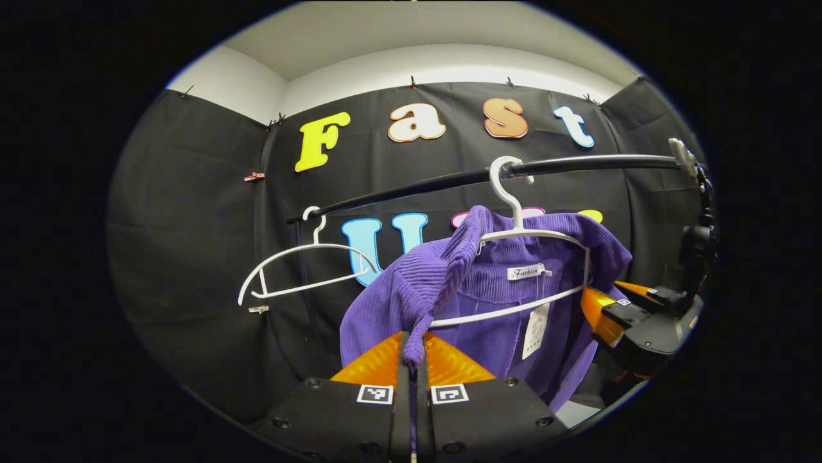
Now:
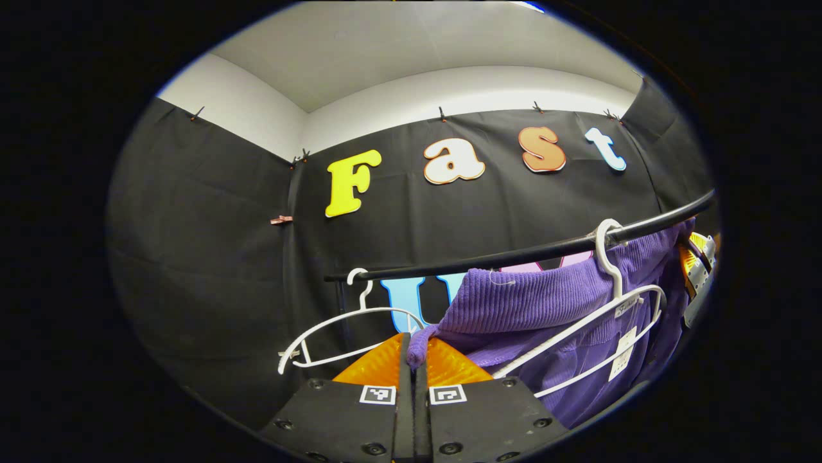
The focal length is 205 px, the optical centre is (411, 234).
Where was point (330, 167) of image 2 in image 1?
[302, 128]
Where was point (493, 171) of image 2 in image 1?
[453, 133]
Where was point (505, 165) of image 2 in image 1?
[466, 129]
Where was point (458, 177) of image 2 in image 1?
[419, 137]
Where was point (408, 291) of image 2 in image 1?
[365, 237]
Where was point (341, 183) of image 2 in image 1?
[311, 141]
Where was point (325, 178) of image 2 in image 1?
[297, 137]
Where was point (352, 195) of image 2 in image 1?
[320, 151]
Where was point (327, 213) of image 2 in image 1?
[296, 168]
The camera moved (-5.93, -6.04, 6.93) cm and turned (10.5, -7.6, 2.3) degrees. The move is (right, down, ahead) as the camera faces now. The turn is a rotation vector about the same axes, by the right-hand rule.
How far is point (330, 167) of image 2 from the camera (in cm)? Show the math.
Match in image 1: (302, 128)
Lens distortion: too large to triangulate
Depth by eye ≈ 92.0 cm
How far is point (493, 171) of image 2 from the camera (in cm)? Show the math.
Match in image 1: (453, 133)
Lens distortion: too large to triangulate
Depth by eye ≈ 69.8 cm
